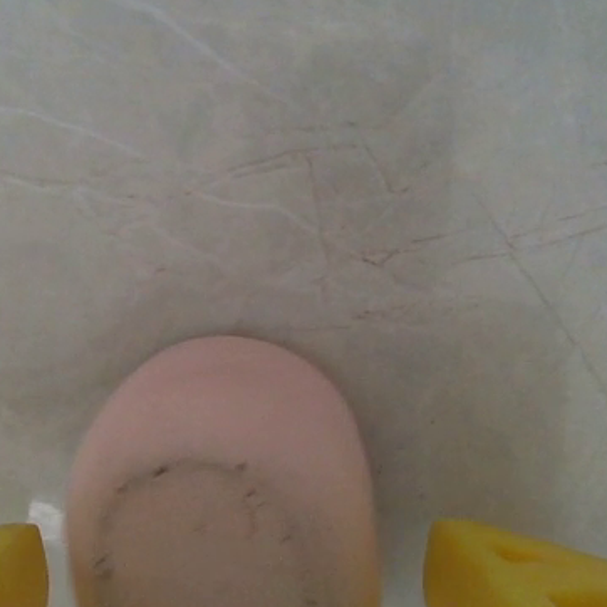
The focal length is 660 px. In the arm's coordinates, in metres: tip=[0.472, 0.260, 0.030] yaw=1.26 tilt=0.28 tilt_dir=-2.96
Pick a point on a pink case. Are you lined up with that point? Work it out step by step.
Pink case: pixel (222, 475)
Spot straight below the gripper: (232, 557)
Gap right in the picture ≈ 0.000 m
Gap up in the picture ≈ 0.016 m
Picture right, in the arm's axes = (cos(yaw), sin(yaw)) = (cos(1.26), sin(1.26)) = (0.306, 0.952)
Picture up, in the arm's axes = (-sin(yaw), cos(yaw)) = (-0.952, 0.306)
Move = gap right × picture right + gap up × picture up = 0.000 × (0.306, 0.952) + 0.016 × (-0.952, 0.306) = (-0.015, 0.005) m
Target = tip + move = (0.472, 0.260) + (-0.015, 0.005) = (0.457, 0.265) m
Distance to move = √((-0.015)² + 0.005²) = 0.016 m
Lined up (within 0.02 m)? 0.016 < 0.02, so yes
